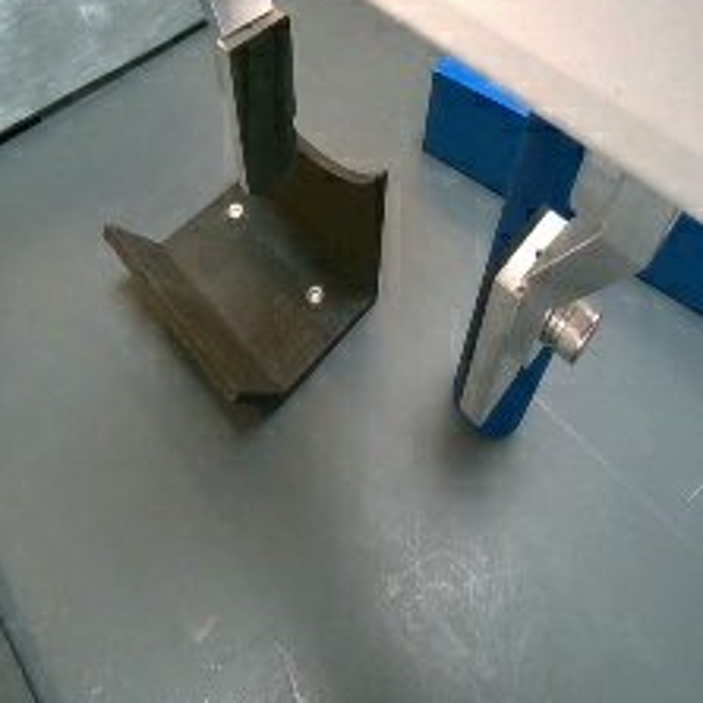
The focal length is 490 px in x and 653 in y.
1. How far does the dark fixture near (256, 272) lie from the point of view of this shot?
Approx. 301 mm
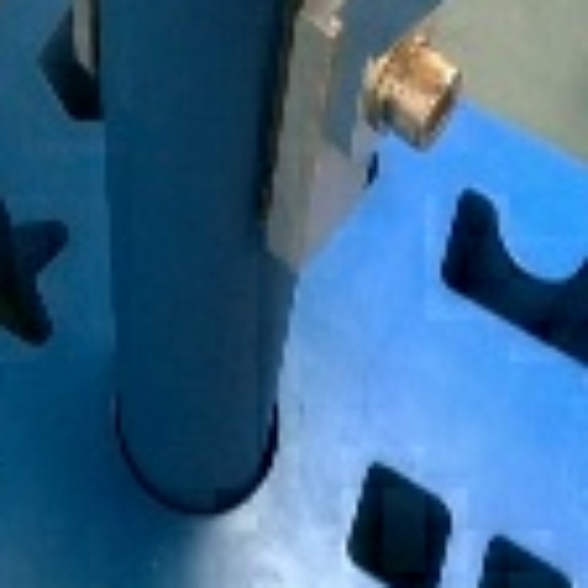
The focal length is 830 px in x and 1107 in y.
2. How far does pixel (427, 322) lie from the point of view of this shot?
Approx. 242 mm
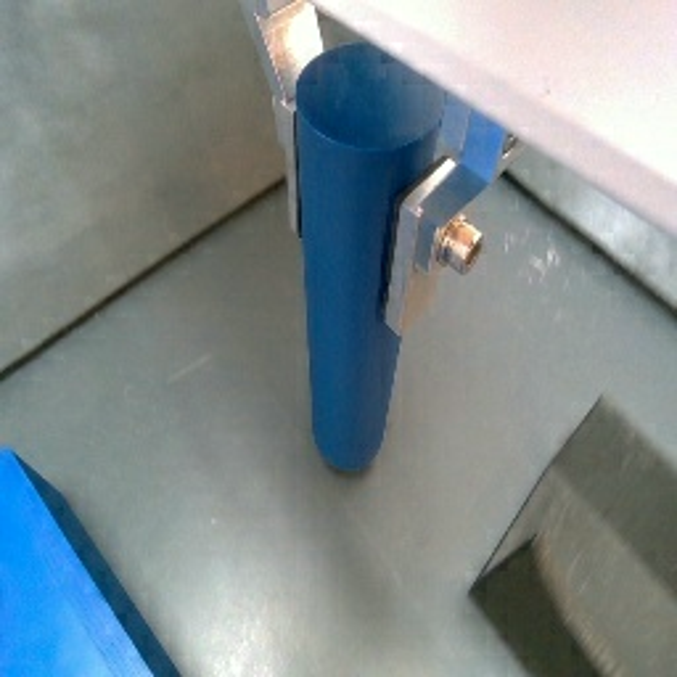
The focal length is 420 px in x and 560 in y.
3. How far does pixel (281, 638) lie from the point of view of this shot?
Approx. 201 mm
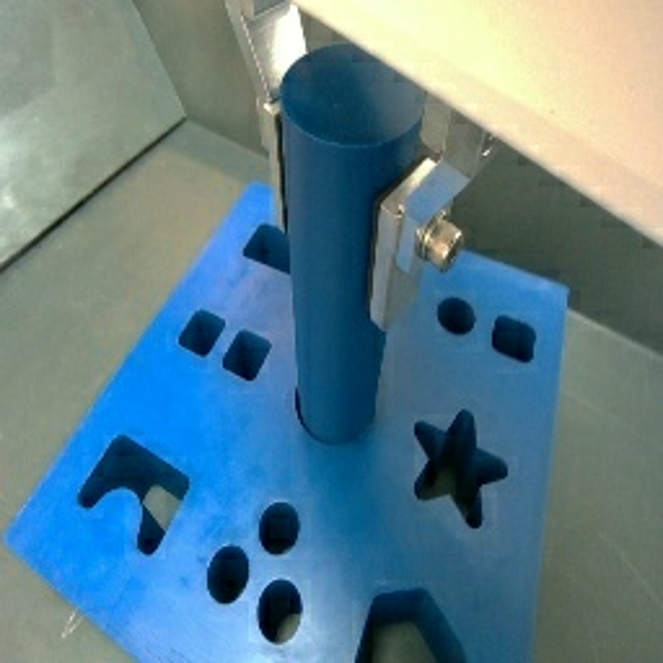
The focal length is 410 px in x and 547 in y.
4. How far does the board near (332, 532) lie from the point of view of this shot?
Approx. 182 mm
